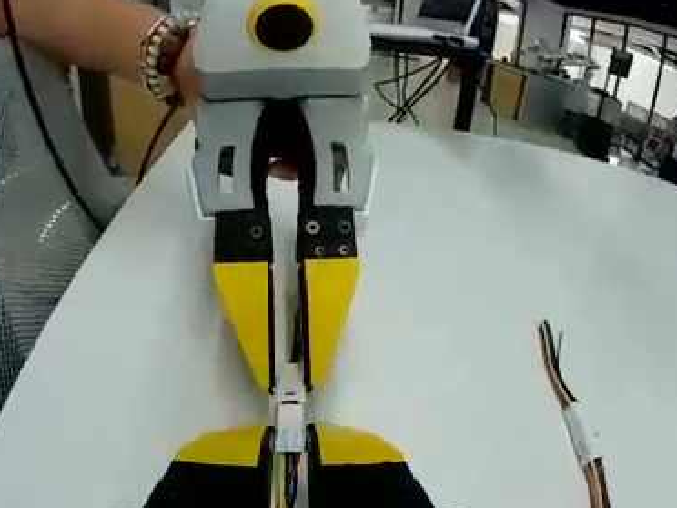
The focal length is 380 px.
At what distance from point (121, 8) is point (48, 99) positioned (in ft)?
0.301

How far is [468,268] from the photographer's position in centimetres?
26.4

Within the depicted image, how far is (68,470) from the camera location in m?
0.108

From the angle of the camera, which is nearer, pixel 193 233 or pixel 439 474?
pixel 439 474

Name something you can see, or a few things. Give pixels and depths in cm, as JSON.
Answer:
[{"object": "white JST connector", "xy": [290, 421], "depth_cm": 12.4}]

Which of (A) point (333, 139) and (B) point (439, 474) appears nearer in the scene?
(B) point (439, 474)

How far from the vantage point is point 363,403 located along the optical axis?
0.165 meters

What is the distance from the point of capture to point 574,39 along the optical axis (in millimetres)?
4463

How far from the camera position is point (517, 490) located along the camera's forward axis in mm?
131

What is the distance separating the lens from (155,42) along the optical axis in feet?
0.641

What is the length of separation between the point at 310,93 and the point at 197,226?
0.144m

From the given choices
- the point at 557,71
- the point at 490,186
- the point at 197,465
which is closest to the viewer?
the point at 197,465

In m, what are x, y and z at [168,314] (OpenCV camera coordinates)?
(-0.091, 0.033, 0.192)

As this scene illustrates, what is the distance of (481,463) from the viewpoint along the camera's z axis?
0.143 meters

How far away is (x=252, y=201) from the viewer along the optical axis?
0.151 m

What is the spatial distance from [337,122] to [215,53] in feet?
0.204

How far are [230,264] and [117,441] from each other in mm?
90

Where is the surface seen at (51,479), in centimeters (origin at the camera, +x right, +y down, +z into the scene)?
(-11.1, 9.2, 10.2)
